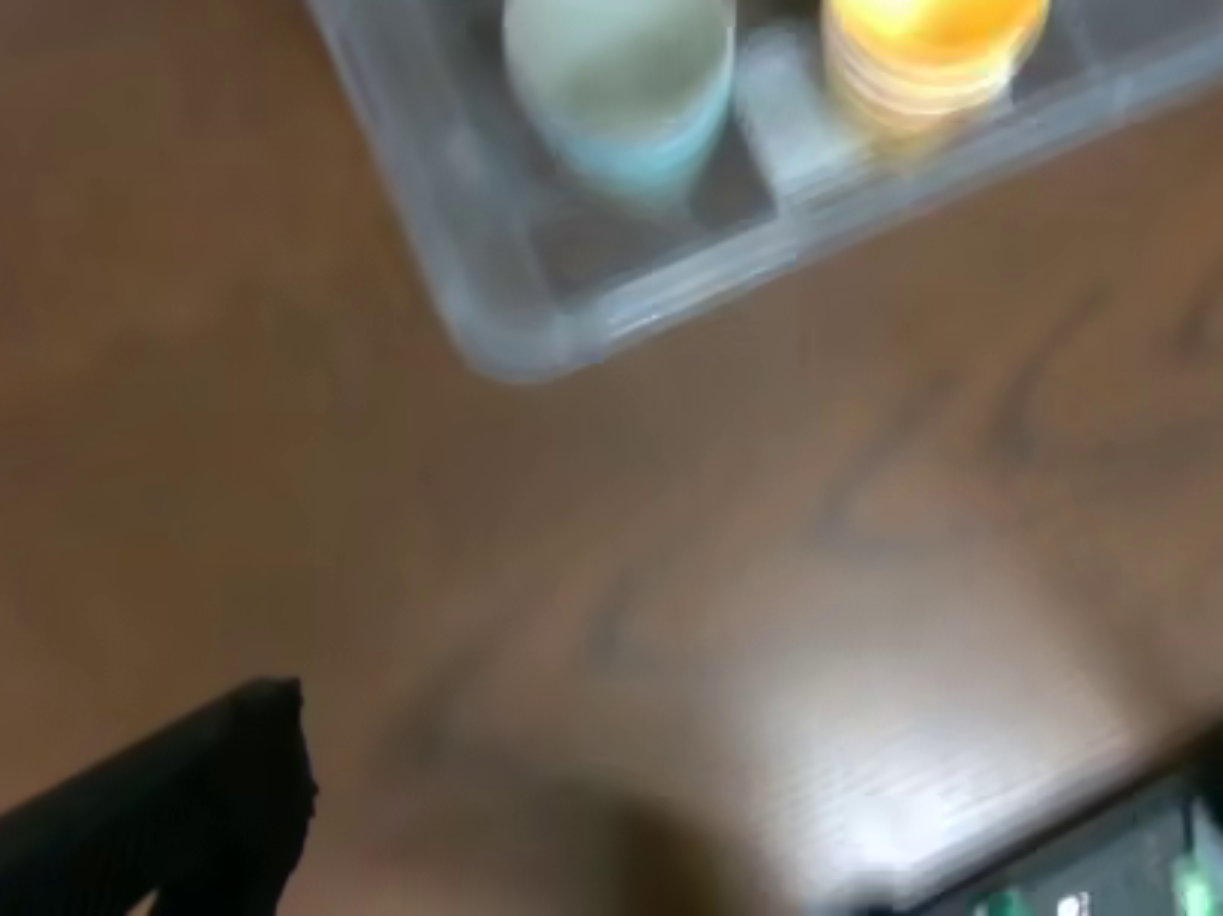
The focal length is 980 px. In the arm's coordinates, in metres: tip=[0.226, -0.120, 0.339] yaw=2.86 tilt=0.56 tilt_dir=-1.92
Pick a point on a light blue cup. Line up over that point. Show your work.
Light blue cup: pixel (617, 19)
Spot straight below the gripper: (716, 528)
Gap right in the image ≈ -0.038 m
Gap up in the image ≈ 0.177 m
Image right, in the arm's axes = (cos(yaw), sin(yaw)) = (cos(2.86), sin(2.86)) = (-0.961, 0.278)
Image up, in the arm's axes = (-sin(yaw), cos(yaw)) = (-0.278, -0.961)
Move = gap right · image right + gap up · image up = -0.038 · (-0.961, 0.278) + 0.177 · (-0.278, -0.961) = (-0.013, -0.181) m
Target = tip + move = (0.226, -0.120) + (-0.013, -0.181) = (0.213, -0.301) m
Distance to move = √((-0.013)² + (-0.181)²) = 0.181 m
Lined up to begin with (within 0.02 m)? 0.181 ≥ 0.02, so no
